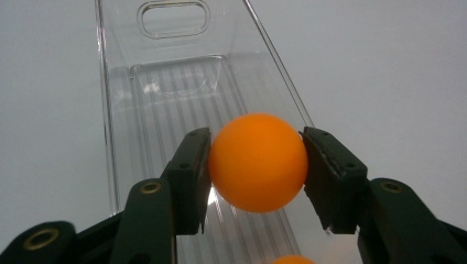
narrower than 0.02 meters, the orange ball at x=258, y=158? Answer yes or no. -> No
